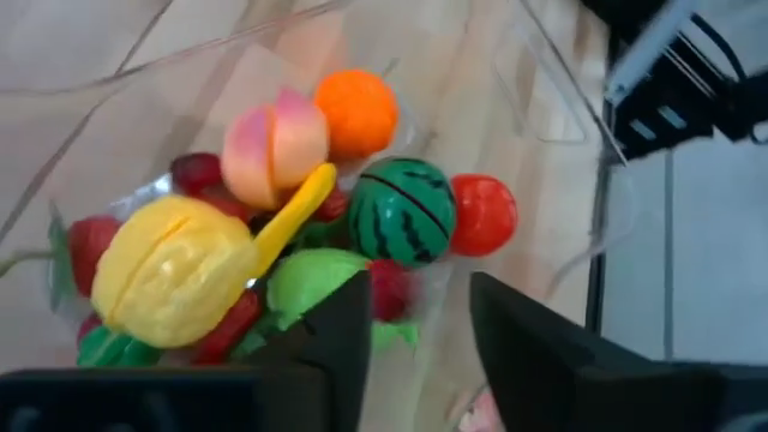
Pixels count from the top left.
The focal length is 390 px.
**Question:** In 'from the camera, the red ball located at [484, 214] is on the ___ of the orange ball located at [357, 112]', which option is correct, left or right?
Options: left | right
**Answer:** right

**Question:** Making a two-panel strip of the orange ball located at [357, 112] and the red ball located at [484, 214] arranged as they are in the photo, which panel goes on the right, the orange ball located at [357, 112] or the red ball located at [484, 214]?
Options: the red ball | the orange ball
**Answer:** the red ball

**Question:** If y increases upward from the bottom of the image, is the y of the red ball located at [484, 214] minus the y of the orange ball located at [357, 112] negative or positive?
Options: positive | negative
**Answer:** negative

